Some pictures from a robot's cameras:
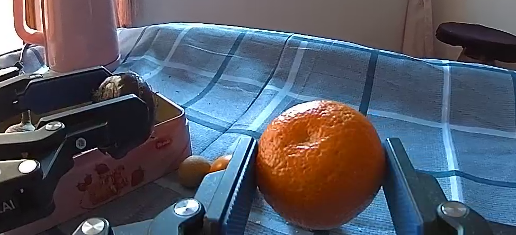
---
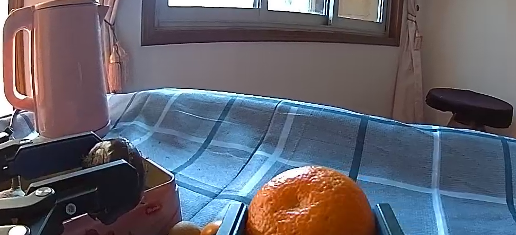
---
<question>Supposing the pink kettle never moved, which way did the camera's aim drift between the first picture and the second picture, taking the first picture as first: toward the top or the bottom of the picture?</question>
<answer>The top</answer>
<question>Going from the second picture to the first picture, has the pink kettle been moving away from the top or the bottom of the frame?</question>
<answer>The bottom</answer>
